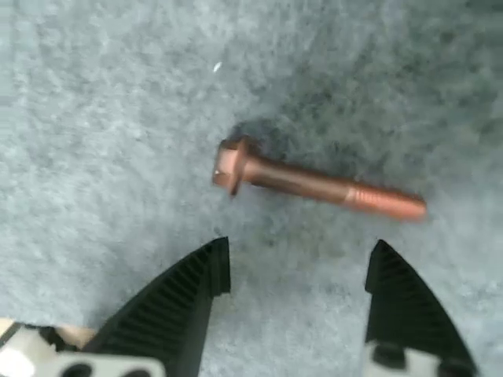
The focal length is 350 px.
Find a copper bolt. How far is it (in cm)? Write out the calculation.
Location: (314, 184)
Opposite edges: (216, 162), (394, 188)
Apparent size = √((394 - 216)² + (188 - 162)²) = 180 px
Real size ≈ 6.5 cm
Depth = focal length · real size / apparent size = 350 · 6.5 / 180 = 12.6 cm
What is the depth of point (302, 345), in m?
0.184
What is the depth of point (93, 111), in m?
0.125
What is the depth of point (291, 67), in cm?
11.0
